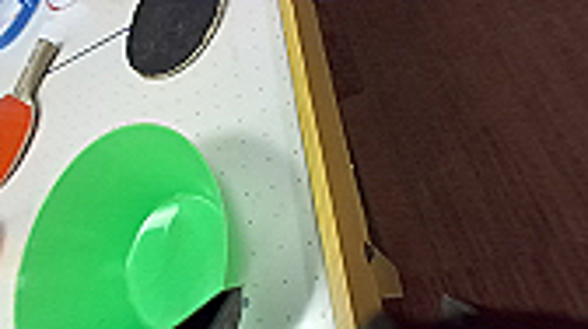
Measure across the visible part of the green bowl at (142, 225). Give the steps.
Actual size ~ 15.0 cm
Edges: (33, 225), (225, 225)
Size in pixels = 225 - 33 = 192 px
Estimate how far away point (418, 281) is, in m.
0.846
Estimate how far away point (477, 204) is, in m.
0.854
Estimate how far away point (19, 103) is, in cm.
47.5
